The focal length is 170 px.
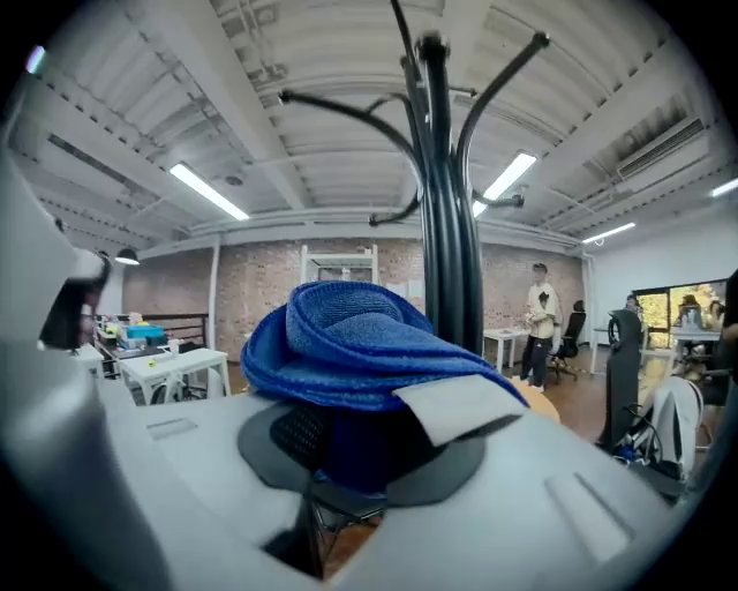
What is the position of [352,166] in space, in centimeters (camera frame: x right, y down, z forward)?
(-19.5, -152.2, 186.8)

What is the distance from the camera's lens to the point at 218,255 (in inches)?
106.73

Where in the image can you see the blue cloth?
(352, 348)

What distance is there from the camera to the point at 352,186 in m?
2.26

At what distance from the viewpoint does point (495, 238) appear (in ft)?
8.68

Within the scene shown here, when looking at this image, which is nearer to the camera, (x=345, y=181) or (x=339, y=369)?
(x=339, y=369)

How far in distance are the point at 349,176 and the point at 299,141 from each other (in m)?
0.79

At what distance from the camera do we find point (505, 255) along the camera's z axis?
2632 mm

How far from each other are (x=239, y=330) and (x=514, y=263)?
5088mm

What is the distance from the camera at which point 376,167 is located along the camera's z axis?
1.89m

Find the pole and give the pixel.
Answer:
(446, 207)

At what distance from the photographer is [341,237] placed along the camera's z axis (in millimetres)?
2720

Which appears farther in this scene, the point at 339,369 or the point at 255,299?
the point at 255,299

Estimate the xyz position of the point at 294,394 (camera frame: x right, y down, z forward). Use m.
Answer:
(-0.031, 0.043, 0.063)

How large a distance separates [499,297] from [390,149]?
2.74 metres

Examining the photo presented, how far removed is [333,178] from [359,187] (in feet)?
1.29

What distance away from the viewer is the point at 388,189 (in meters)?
2.33

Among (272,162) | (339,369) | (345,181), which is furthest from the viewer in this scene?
(345,181)

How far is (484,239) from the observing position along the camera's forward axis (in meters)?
2.64
